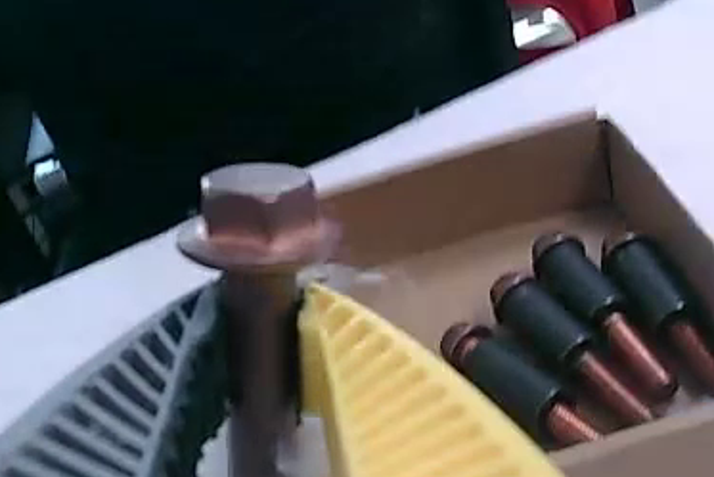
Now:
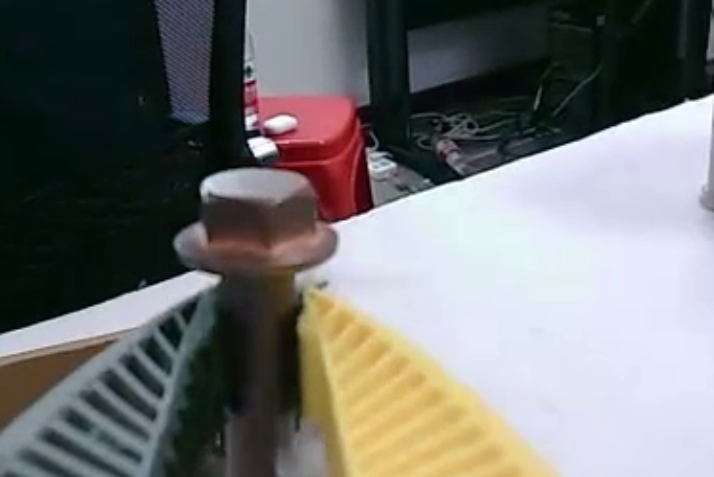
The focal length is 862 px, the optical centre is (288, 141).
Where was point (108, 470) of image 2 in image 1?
on the gripper
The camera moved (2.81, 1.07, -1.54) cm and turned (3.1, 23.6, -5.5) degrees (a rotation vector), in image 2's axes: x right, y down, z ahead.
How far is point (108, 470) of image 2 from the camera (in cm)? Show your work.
Same point in image 1: it moves with the camera, so can't triangulate
Depth ≈ 9.2 cm
